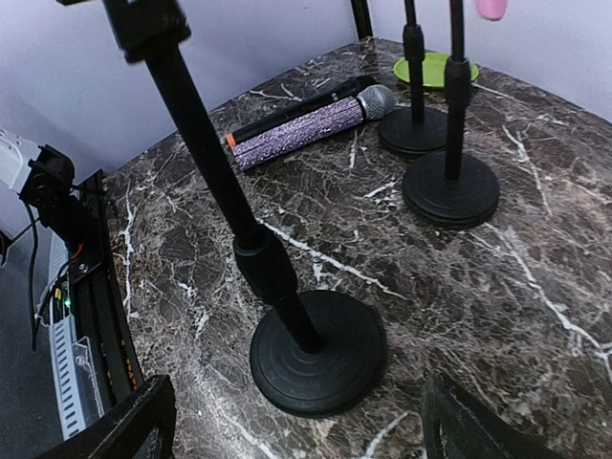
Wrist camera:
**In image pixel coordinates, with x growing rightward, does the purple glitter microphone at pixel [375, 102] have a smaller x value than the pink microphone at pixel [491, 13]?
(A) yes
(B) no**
A

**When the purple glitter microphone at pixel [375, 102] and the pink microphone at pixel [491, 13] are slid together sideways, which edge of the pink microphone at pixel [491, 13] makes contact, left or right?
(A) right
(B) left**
B

